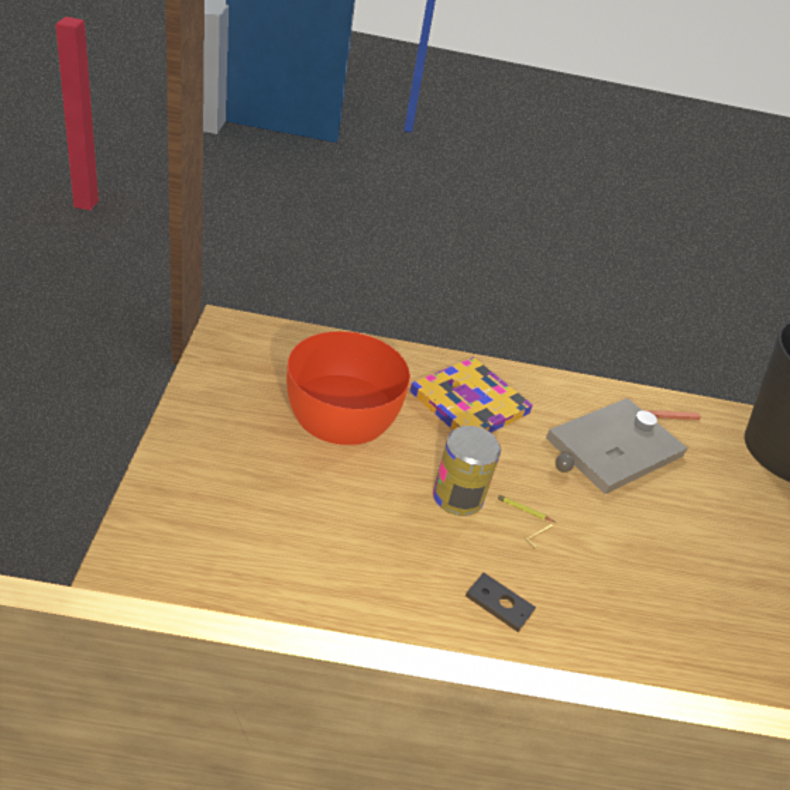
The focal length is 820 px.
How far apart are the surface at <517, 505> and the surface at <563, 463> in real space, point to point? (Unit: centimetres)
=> 11.1 centimeters
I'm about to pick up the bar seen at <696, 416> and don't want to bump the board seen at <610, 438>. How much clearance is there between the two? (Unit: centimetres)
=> 1.2 centimeters
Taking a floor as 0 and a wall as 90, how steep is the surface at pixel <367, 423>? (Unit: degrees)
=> 84°
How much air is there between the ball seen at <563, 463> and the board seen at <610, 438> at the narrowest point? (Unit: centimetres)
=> 1.1 centimeters
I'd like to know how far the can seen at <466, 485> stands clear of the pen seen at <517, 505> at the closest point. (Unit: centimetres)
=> 2.1 centimeters
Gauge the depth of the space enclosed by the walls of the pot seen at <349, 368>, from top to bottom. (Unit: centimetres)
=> 7.8 centimeters
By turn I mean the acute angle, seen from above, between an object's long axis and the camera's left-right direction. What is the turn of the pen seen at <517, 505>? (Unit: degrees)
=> 25°
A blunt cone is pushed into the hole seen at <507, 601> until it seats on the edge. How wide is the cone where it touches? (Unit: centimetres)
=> 2.0 centimeters
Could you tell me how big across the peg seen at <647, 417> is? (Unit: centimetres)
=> 3.2 centimeters
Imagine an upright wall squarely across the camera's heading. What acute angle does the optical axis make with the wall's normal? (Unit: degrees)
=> 40°
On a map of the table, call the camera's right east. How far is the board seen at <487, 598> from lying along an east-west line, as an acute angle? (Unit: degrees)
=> 36°
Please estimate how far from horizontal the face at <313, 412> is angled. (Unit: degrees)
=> 86°
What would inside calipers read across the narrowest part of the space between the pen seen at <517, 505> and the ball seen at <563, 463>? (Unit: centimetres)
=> 9.5 centimeters
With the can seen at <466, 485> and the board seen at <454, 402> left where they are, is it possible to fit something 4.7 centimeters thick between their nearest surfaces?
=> yep
